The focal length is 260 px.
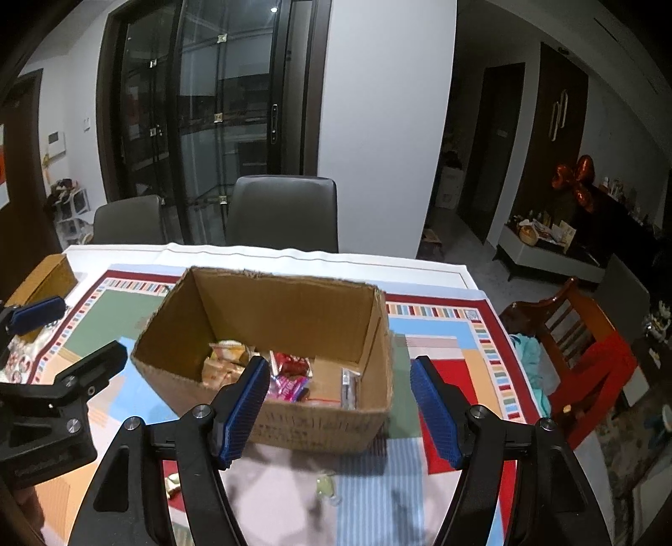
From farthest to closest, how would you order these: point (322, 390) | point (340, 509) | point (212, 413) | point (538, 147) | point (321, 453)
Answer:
point (538, 147)
point (322, 390)
point (321, 453)
point (340, 509)
point (212, 413)

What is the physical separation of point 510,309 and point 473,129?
3.14 meters

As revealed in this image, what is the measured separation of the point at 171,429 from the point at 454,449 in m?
0.09

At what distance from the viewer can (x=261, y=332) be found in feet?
1.11

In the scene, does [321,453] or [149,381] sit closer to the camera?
[149,381]

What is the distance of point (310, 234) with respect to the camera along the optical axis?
0.84 meters

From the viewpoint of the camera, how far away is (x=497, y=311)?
163.2 centimetres

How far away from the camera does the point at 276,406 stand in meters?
0.17

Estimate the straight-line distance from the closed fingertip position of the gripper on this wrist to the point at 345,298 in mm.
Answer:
165

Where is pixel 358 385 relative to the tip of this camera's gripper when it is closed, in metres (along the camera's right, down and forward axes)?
(0.023, 0.091, 0.196)

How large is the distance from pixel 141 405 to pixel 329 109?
4.154 ft

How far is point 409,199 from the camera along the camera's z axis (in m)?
1.27

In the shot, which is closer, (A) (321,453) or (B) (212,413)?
(B) (212,413)

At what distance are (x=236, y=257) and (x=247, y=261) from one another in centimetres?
3.5

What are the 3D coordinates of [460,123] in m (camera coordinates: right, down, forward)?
(1.670, -2.307, 2.777)

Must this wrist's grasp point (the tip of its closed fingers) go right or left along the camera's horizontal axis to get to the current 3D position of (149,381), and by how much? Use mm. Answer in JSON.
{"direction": "left", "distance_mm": 183}

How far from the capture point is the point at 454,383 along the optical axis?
355mm

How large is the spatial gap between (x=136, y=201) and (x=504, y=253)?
2722mm

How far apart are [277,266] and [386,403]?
1.486 ft

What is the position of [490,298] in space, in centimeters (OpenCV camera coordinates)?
(115.3, 7.0, 175.2)

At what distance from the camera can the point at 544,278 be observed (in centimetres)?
203.4

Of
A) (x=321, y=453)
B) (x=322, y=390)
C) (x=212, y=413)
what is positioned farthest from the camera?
(x=322, y=390)

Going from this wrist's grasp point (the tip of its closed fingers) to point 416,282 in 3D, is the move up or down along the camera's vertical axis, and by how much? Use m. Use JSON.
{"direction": "up", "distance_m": 0.052}

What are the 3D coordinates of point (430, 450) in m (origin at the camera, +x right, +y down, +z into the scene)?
(0.115, 0.205, 0.271)

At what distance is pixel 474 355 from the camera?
0.40 m

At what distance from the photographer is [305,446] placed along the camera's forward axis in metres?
0.24
